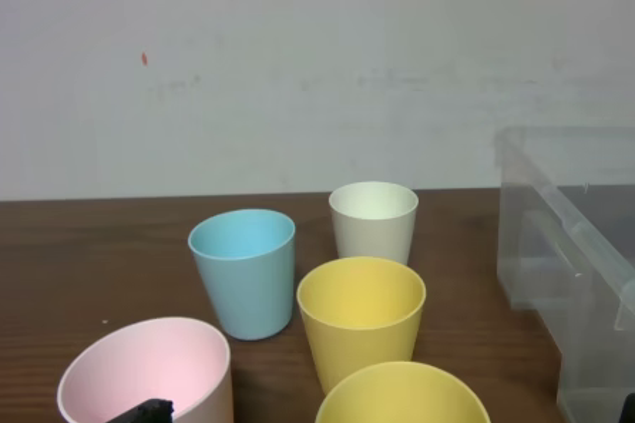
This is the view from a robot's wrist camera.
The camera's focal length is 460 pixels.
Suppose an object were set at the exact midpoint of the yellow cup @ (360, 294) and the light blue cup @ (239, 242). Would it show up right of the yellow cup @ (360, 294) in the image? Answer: no
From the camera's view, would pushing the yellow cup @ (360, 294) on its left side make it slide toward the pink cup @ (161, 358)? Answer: no
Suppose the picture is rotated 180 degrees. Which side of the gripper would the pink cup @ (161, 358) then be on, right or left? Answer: right
